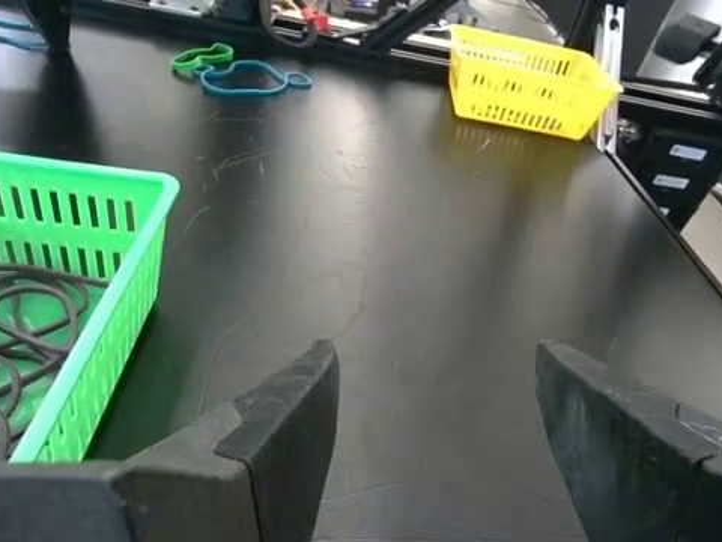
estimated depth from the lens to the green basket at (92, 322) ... 5.6 in
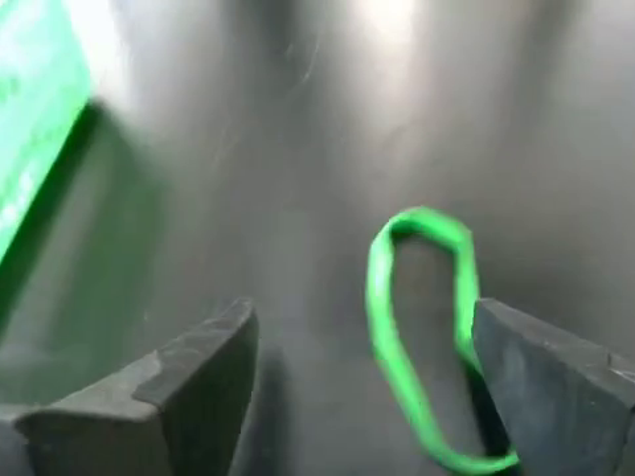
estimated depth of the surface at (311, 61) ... 7.1 in
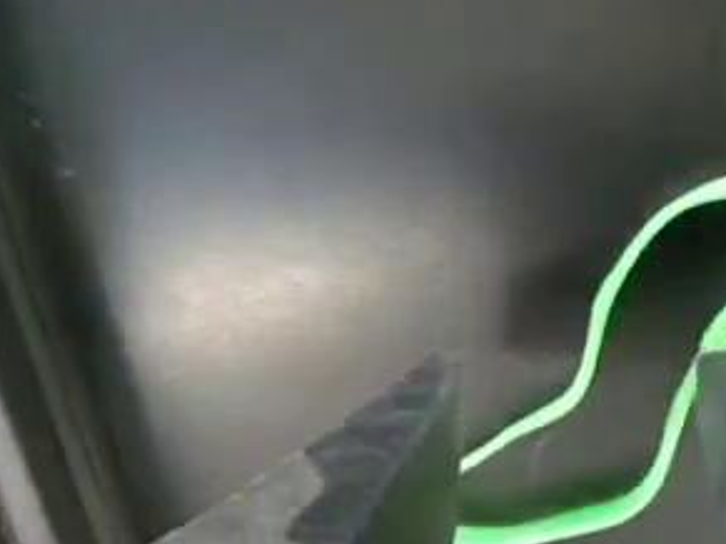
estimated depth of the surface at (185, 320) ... 5.5 in
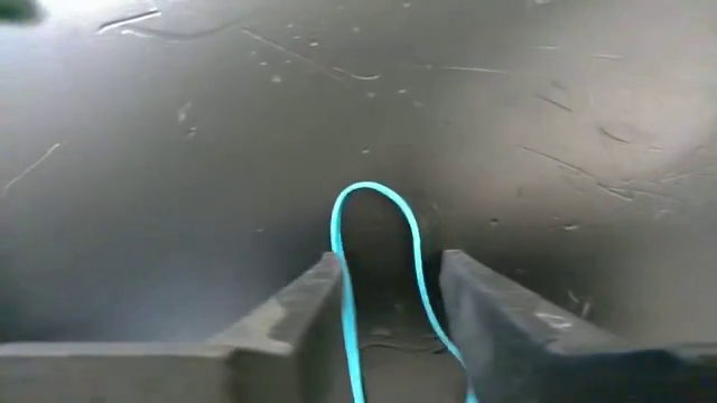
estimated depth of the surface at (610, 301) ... 3.6 in
